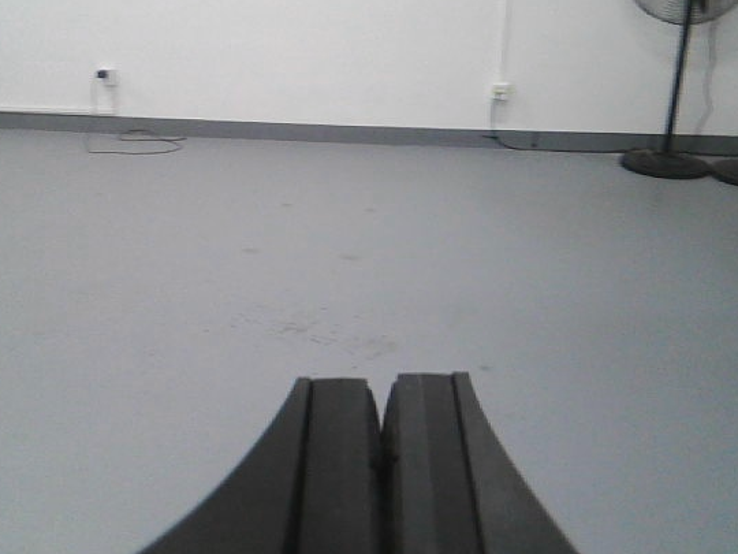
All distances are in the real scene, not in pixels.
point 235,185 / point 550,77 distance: 1.65 meters
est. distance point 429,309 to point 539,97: 1.87 meters
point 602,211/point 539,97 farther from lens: point 539,97
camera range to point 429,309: 1.97 meters
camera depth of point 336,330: 1.87 meters
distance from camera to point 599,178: 3.07 meters
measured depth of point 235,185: 2.96 meters
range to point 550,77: 3.34 meters
